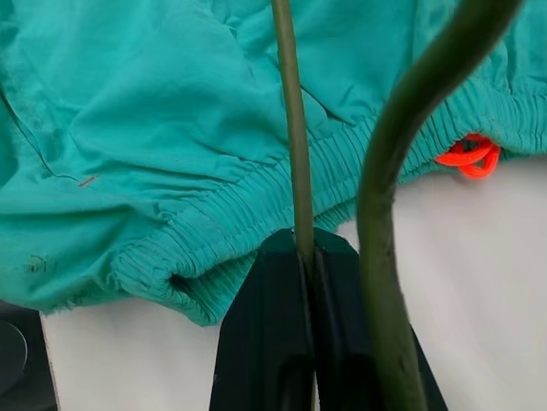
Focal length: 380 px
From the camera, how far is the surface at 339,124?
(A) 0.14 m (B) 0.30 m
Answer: (A)
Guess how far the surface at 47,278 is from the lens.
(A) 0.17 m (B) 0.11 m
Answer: (B)
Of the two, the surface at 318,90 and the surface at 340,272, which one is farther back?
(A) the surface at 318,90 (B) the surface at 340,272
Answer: (A)
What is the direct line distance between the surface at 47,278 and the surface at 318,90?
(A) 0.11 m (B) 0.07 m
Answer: (A)
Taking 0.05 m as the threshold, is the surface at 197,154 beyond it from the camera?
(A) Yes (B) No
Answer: (A)
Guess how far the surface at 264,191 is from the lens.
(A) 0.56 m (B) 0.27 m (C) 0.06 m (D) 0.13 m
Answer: (D)
